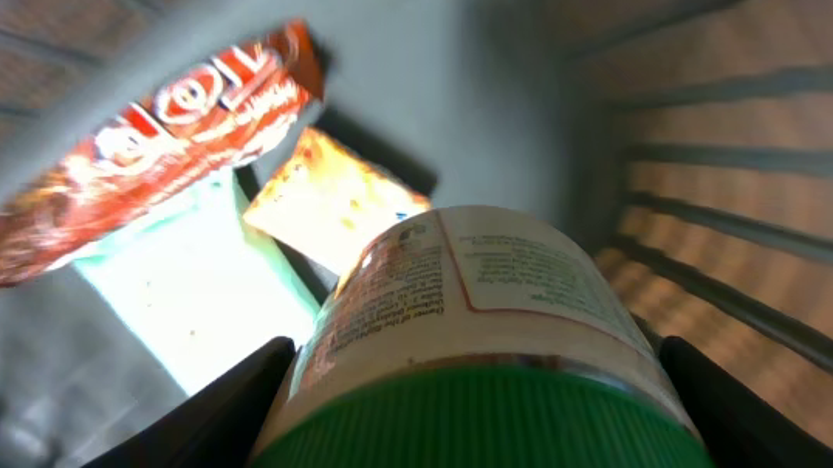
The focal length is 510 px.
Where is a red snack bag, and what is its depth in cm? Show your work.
Position in the image: (219, 117)
Opposite edges: (113, 120), (157, 202)
Span in pixels = √((157 - 113)² + (202 - 120)²) = 93 px
Physical span ≈ 4.0 cm
Distance = focal length × physical span / span in pixels = 510 × 4.0 / 93 = 21.9 cm
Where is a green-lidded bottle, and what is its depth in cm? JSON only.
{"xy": [477, 364], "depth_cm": 6.2}
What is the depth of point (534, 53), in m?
0.26
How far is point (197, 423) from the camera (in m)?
0.07
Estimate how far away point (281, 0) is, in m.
0.24
